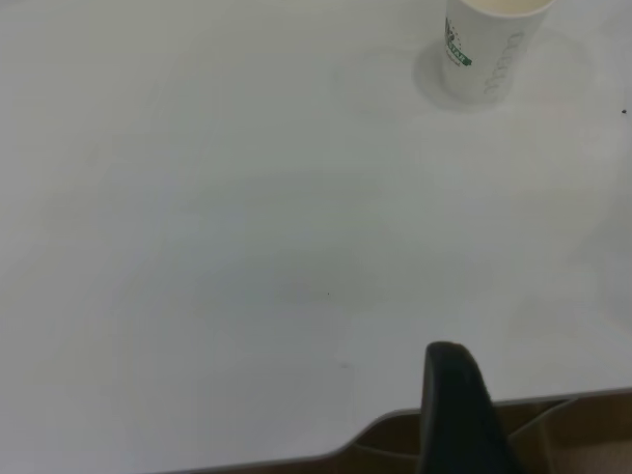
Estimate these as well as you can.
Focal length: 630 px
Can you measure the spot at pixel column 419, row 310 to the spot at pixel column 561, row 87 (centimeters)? Measured point to point, the spot at pixel column 419, row 310 and the spot at pixel column 561, row 87 are 26.5 cm apart.
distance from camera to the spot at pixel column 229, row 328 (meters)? The distance from the camera to the spot at pixel column 229, row 328 is 0.497 m.
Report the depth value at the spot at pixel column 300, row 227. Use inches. From the lens, the spot at pixel column 300, row 227 is about 21.1 in away.
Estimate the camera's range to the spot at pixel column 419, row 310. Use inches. Measured from the camera, the spot at pixel column 419, row 310 is 19.7 in away.
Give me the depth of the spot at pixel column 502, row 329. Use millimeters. The range from the camera to the spot at pixel column 502, row 329 is 493 mm.
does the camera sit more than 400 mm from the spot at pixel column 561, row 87 Yes.
